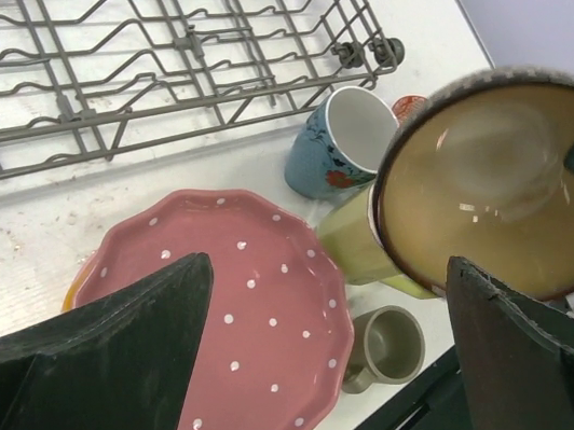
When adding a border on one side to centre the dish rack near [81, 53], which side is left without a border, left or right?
Right
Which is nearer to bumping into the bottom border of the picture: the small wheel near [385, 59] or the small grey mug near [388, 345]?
The small grey mug
